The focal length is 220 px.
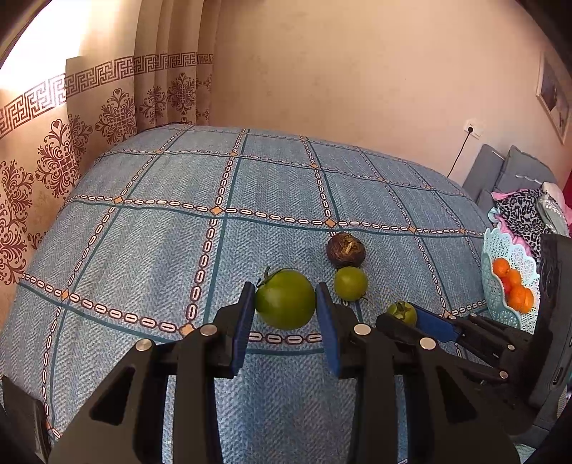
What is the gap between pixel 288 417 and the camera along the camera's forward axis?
107mm

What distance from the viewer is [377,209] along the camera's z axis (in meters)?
0.281

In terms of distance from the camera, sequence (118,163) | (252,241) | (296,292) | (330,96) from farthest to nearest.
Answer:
1. (330,96)
2. (118,163)
3. (252,241)
4. (296,292)

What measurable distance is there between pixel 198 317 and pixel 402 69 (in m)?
1.248

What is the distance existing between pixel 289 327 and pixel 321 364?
54 millimetres

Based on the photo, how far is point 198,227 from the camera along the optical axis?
20.5 centimetres

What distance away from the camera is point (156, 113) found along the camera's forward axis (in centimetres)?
46.5

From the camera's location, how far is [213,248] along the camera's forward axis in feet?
0.625

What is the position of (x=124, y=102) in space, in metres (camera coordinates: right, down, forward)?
(-0.333, -0.277, 0.308)

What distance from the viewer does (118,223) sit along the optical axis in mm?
183

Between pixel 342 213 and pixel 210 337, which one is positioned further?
pixel 342 213

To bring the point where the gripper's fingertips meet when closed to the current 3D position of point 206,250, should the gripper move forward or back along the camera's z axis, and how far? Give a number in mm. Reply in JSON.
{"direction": "forward", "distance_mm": 58}

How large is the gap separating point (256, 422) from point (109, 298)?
5.63 inches

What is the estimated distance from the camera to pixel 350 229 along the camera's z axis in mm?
243

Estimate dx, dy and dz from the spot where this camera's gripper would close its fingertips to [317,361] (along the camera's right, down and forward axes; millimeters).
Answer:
(25, 57, 8)

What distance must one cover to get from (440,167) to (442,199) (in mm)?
1100

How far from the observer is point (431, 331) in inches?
5.29

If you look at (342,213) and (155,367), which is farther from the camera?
(342,213)

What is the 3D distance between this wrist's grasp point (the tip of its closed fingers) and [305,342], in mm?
52

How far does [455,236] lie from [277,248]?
289 mm

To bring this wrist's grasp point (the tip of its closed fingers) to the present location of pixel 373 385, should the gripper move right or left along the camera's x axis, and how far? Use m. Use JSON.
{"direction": "right", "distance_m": 0.026}

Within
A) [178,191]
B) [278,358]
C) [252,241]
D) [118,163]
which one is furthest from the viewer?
[118,163]

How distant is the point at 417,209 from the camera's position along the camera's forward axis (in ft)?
1.008

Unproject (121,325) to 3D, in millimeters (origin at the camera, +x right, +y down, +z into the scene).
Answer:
(-121, 68, 120)

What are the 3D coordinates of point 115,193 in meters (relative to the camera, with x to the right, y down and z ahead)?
(-0.207, -0.050, 0.210)

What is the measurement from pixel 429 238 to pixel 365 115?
939 millimetres

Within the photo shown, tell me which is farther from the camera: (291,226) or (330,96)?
(330,96)
